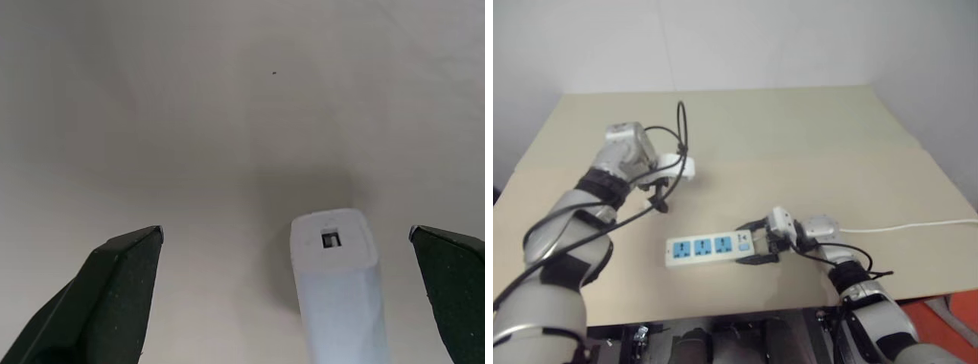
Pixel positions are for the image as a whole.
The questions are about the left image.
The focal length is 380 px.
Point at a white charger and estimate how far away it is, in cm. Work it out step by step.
Position in the image: (339, 304)
Endpoints: (301, 314), (383, 303)
Apparent span = √((383 - 301)² + (314 - 303)²) = 83 px
Actual span ≈ 2.2 cm
Distance from the camera = focal length × actual span / apparent span = 380 × 2.2 / 83 = 10.1 cm
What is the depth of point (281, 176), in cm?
11.8
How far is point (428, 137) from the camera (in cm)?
10.8
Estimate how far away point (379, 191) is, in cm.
11.6
